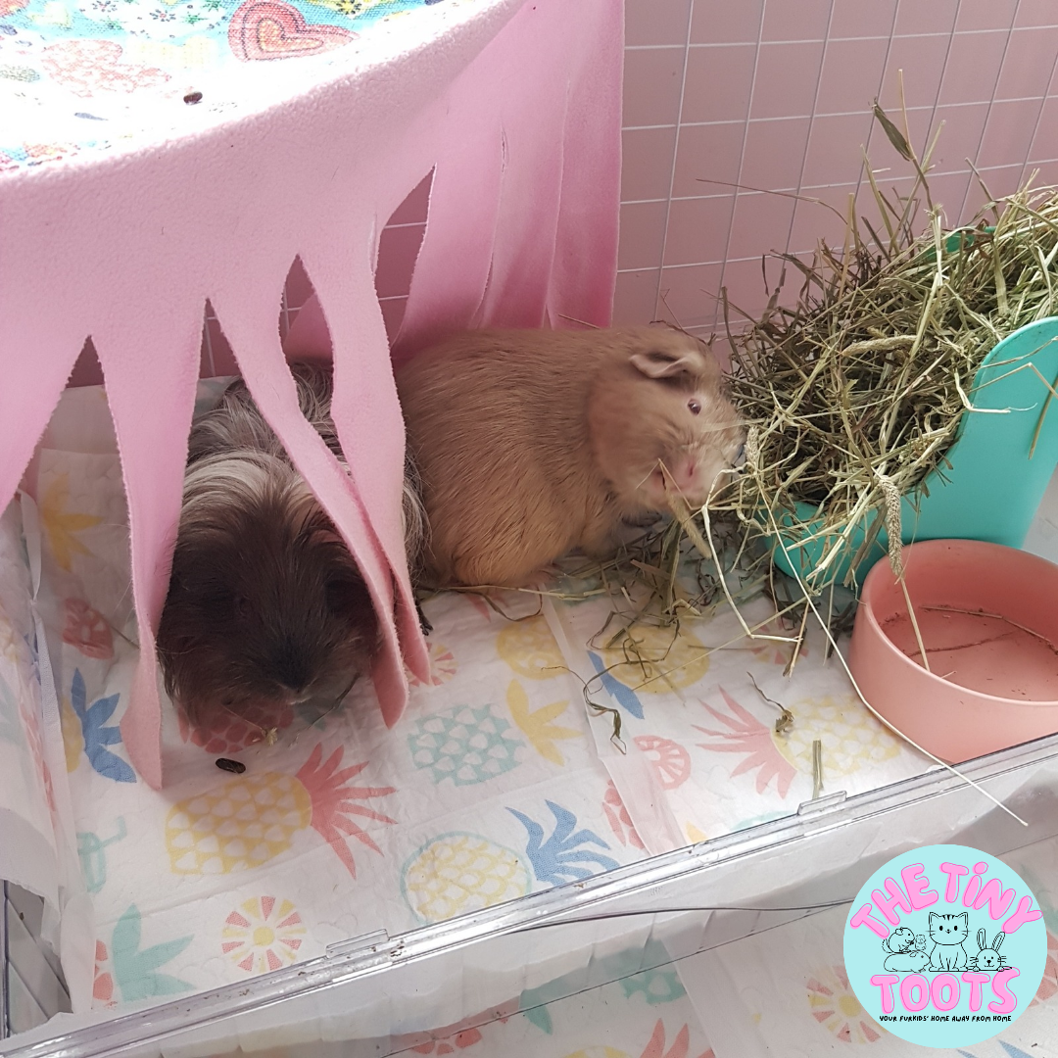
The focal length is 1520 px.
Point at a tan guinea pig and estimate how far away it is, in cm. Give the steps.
Location: (558, 444)
Endpoints: (422, 485), (724, 393)
Size in the image = sqrt((724 - 422)^2 + (485 - 393)^2) = 316 px
Real size: about 18.1 cm
Depth = focal length * real size / size in the image = 1520 * 18.1 / 316 = 87.1 cm
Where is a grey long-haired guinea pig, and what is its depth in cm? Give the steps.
Location: (263, 570)
Endpoints: (260, 706), (298, 364)
Size in the image = sqrt((298 - 260)^2 + (706 - 364)^2) = 344 px
Real size: about 17.9 cm
Depth = focal length * real size / size in the image = 1520 * 17.9 / 344 = 79.1 cm
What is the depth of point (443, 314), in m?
0.93
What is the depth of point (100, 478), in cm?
93.3
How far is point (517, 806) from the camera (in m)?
0.83
